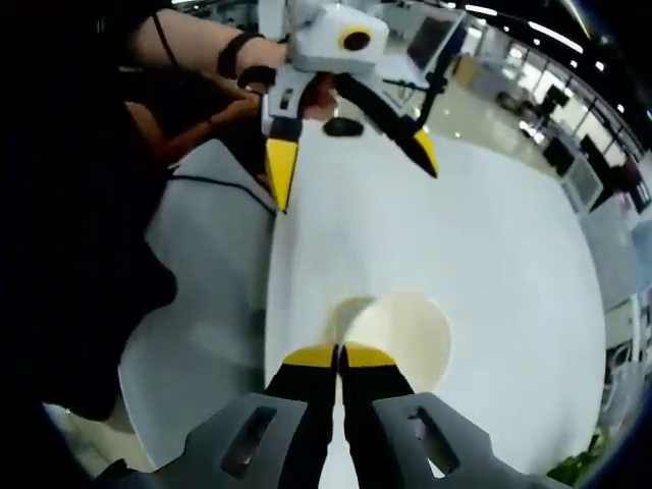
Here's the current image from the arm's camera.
Out of the surface at (278, 283) and the surface at (174, 315), closest to the camera is the surface at (174, 315).
Of the surface at (348, 216) and the surface at (179, 284), the one in front from the camera's view is the surface at (179, 284).
In the comparison between the surface at (420, 74) and the surface at (183, 188), the closer to the camera is the surface at (183, 188).
The distance from the camera to the surface at (479, 151) is 20.9 inches.
The Euclidean distance from the surface at (174, 315) to the surface at (278, 283) measures 6.1 inches.
